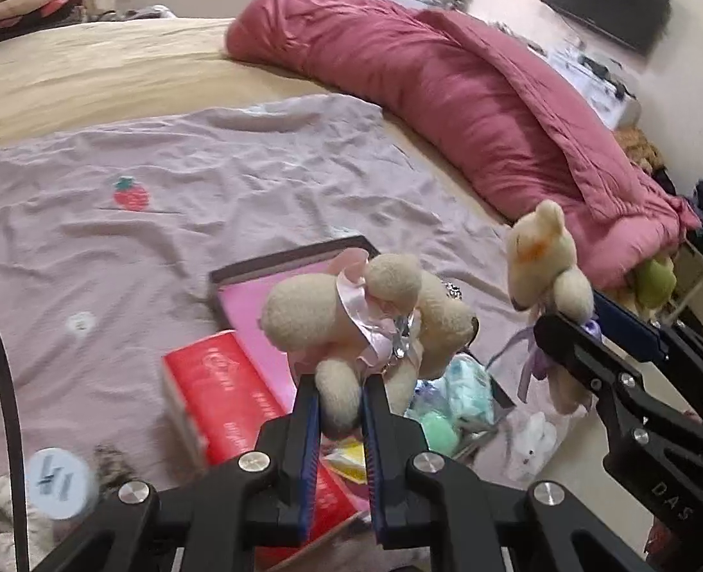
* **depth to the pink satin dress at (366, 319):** 11.7 centimeters.
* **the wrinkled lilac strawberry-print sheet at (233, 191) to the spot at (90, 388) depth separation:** 25.2 centimeters.
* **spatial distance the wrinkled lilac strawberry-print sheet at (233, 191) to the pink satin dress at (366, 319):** 50.6 centimeters.
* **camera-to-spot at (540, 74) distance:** 67.5 centimeters.
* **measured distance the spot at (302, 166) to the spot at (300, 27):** 60.8 centimeters.
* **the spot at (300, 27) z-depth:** 94.6 centimeters.
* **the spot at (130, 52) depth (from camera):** 92.7 centimeters.
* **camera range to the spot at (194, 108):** 74.0 centimeters.
